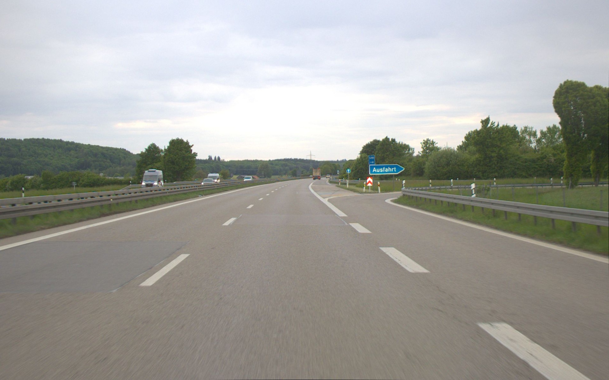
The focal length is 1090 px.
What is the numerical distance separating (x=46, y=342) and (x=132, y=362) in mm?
1428

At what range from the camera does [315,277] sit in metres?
16.4

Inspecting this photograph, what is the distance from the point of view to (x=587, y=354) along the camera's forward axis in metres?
9.34

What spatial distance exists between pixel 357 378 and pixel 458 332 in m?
2.63

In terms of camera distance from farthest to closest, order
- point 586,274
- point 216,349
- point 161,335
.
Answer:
1. point 586,274
2. point 161,335
3. point 216,349

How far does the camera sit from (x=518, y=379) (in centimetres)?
820

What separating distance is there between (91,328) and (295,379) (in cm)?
333

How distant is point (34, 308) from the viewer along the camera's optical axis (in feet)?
40.6

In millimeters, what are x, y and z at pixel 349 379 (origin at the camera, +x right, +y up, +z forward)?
(348, -1436, 8123)

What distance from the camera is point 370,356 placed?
9.20 m

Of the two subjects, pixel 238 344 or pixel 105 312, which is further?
pixel 105 312

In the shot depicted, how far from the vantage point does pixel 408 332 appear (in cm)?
1055

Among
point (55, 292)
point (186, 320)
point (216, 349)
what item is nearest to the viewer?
point (216, 349)

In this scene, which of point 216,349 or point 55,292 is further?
point 55,292

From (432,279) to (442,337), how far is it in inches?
229

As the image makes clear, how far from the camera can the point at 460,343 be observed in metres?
9.98

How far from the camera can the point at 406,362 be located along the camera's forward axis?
8.91 m

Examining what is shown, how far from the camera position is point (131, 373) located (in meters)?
8.35

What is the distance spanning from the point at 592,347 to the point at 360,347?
2.08m

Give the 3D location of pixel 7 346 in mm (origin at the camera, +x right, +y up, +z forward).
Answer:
(-2602, -1409, 9589)

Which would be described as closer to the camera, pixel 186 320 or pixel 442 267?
pixel 186 320

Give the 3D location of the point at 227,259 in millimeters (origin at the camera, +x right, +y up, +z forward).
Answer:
(-1343, -1310, 19504)

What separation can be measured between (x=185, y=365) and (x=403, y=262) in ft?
35.9
